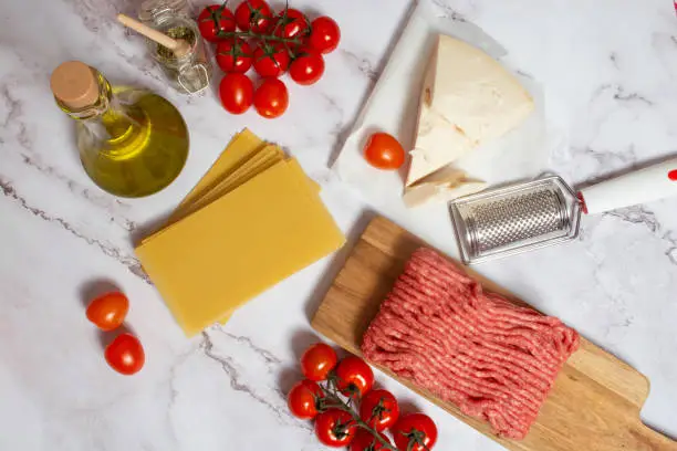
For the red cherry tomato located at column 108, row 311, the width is 3.1 centimeters.
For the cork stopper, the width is 3.3 centimeters.
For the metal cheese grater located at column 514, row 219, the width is 6.0 centimeters.
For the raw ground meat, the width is 10.0 centimeters.
